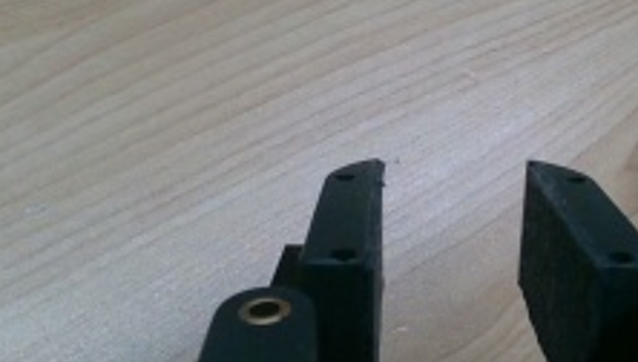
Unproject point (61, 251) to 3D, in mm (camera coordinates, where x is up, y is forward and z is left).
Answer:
(-17, 157, 61)

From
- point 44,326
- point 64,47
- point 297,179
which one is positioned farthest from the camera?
point 64,47

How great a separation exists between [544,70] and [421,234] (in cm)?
7.5

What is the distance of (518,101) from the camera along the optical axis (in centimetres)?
18.6

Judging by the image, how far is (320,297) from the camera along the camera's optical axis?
0.077 m

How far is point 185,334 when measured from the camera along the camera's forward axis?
146 millimetres

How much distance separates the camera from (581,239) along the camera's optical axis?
3.02 inches

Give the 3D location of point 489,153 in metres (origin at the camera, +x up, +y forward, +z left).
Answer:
(0.008, 0.175, -0.049)

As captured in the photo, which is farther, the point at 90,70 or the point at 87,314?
the point at 90,70

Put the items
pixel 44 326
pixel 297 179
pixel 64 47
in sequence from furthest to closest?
pixel 64 47 > pixel 297 179 > pixel 44 326

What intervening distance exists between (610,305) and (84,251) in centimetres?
12.5

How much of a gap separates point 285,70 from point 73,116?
2.35 inches

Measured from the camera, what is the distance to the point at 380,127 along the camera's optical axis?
0.588 ft

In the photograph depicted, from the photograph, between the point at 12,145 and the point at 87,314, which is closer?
the point at 87,314

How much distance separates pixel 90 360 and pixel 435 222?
0.087 metres

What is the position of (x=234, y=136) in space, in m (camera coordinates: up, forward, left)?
(0.012, 0.176, 0.023)

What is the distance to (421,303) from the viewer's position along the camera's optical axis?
0.151 meters

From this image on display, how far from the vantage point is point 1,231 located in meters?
0.159

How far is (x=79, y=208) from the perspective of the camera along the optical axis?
16.3 cm

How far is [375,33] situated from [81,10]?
3.54 inches

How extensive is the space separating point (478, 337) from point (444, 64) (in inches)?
3.46

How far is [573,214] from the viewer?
83 millimetres
